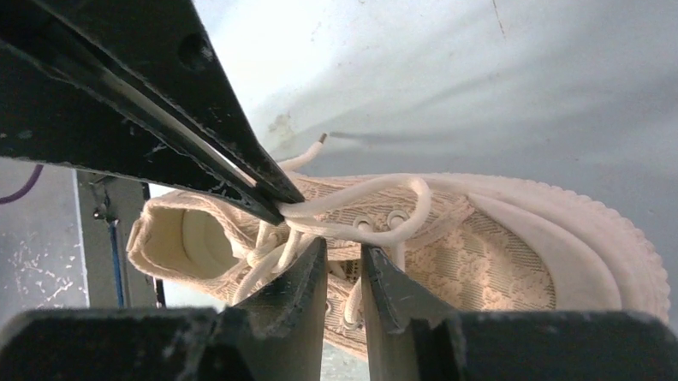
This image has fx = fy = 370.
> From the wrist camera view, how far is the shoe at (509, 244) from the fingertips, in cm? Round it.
6 cm
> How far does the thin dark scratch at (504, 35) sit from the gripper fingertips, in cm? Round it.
13 cm
